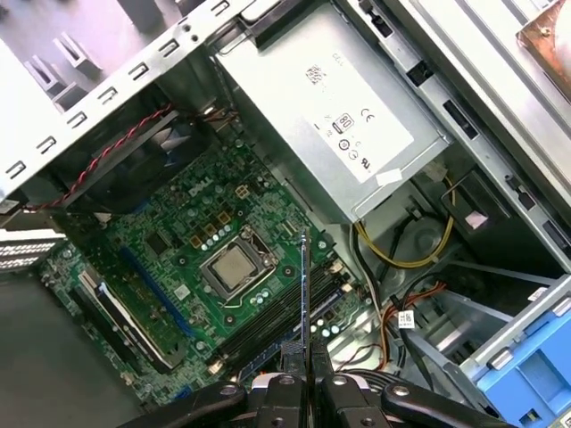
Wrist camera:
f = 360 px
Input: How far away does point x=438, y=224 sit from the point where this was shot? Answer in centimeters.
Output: 36.4cm
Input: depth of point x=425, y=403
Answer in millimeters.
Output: 97mm
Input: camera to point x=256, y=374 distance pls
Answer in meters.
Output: 0.328m
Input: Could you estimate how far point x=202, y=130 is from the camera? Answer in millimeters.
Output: 273mm
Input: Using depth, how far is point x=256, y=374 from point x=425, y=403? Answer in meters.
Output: 0.259m
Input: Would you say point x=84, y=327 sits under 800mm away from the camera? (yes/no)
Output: yes
